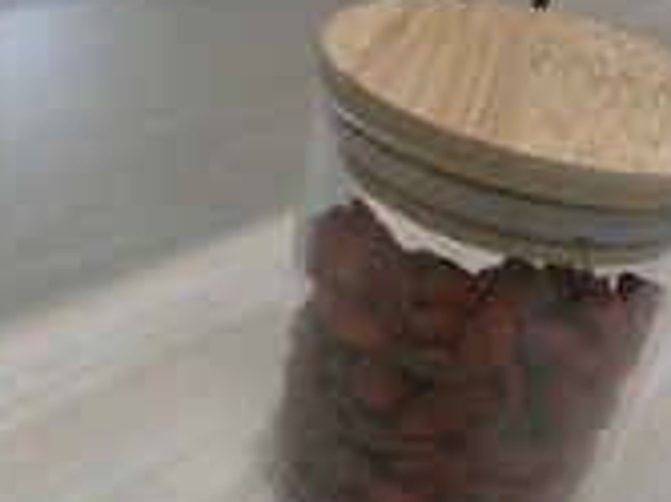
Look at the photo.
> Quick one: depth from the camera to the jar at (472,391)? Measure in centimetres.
16.3 cm
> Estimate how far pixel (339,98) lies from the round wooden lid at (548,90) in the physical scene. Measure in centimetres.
3.8 cm
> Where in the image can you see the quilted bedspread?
not found
